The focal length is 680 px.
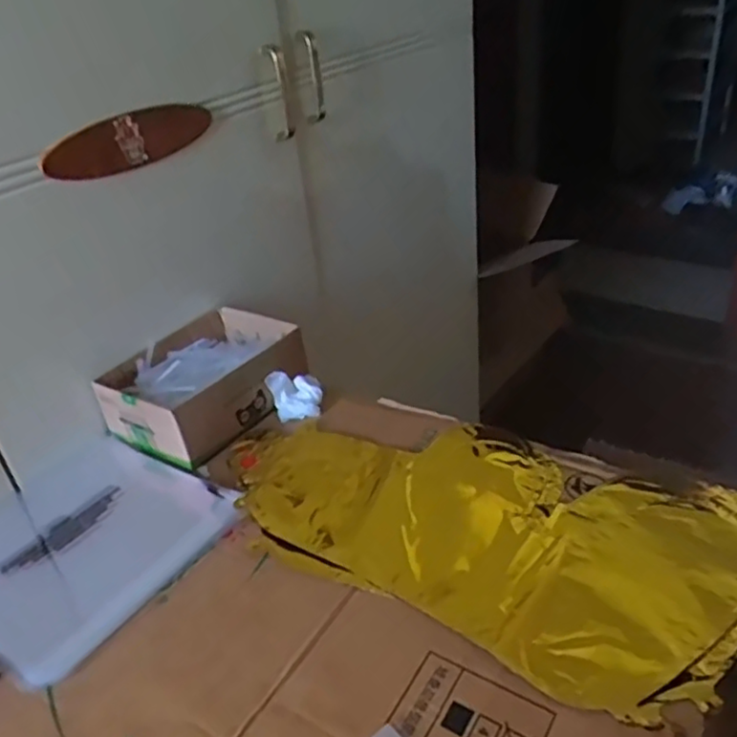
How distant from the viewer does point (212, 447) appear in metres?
0.67

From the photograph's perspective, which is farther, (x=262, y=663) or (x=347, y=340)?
(x=347, y=340)

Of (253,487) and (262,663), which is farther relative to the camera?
(253,487)

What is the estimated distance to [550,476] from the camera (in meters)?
0.61

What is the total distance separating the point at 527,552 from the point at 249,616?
218 millimetres

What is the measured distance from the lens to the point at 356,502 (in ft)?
1.93

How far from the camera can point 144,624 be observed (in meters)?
0.51

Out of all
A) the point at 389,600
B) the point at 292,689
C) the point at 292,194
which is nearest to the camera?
the point at 292,689

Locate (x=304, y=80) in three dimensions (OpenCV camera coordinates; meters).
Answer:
(-0.078, -0.351, 0.836)

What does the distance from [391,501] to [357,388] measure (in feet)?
2.99

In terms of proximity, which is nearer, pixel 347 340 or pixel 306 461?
pixel 306 461

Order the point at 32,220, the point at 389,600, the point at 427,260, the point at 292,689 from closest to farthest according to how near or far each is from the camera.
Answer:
the point at 292,689 → the point at 389,600 → the point at 32,220 → the point at 427,260

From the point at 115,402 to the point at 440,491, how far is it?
1.080 ft

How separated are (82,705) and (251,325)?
435mm

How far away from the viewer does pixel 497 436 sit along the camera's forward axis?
655 millimetres

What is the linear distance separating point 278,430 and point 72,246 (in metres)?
0.30

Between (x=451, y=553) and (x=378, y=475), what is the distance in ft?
0.36

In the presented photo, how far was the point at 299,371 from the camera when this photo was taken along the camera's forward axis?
74.9cm

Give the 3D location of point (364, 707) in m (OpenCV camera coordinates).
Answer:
(-0.002, 0.220, 0.438)

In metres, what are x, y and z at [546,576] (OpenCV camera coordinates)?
(0.137, 0.161, 0.520)

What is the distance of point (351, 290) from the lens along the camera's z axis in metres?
1.43

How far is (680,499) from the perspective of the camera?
1.875 feet

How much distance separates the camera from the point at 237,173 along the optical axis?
823 millimetres
